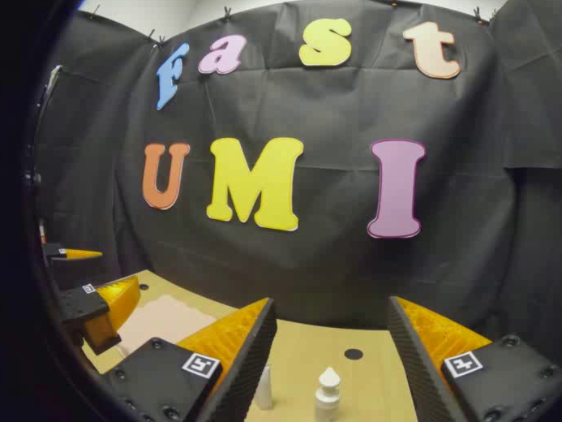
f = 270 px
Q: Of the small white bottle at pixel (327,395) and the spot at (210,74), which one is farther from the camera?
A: The spot at (210,74)
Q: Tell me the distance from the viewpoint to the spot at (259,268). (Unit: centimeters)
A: 85.1 cm
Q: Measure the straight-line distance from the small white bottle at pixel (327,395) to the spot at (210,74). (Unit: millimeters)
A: 1192 mm
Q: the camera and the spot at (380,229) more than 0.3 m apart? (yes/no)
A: Yes
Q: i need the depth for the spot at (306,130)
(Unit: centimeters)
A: 76.8 cm
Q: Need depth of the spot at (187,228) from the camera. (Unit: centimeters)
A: 97.2 cm
